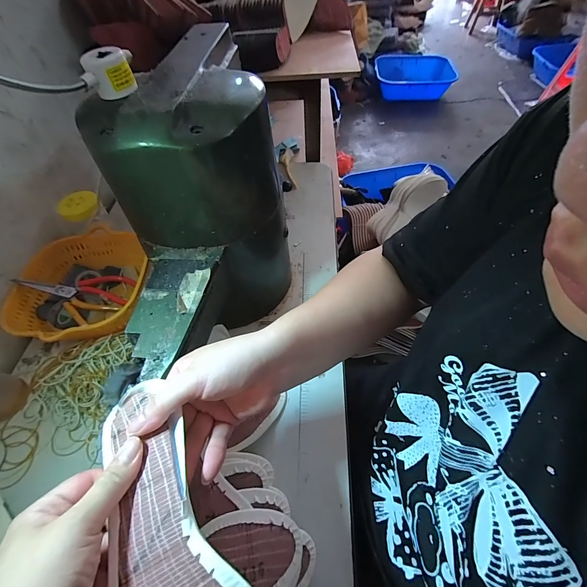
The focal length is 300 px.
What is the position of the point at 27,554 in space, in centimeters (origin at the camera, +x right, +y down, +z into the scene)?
(-13.9, 13.6, 16.2)

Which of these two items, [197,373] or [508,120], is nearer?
[197,373]

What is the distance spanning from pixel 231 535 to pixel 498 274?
0.306 meters

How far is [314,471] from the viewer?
0.389 m

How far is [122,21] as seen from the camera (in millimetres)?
558

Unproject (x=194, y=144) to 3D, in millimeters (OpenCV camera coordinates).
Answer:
(-91, -139, 272)

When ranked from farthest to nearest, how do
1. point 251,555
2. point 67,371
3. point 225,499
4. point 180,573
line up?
point 67,371, point 225,499, point 251,555, point 180,573

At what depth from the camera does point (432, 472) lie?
26.8cm

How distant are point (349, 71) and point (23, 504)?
868mm

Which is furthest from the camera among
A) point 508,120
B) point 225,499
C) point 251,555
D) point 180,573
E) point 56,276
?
point 508,120

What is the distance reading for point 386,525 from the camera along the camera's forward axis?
12.54 inches

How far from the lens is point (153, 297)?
327 mm

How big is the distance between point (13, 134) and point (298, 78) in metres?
0.530

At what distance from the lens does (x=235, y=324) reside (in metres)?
0.507

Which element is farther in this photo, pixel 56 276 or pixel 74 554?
pixel 56 276

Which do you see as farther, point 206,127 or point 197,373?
point 206,127

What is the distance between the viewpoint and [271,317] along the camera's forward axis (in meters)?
0.517

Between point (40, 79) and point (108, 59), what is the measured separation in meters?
0.402

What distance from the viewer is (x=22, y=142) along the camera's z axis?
1.624ft

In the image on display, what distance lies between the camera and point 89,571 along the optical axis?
0.560ft

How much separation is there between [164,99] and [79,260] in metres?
0.412

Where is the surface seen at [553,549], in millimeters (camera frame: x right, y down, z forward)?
(121, 118, 149)

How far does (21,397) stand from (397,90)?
2.552 meters
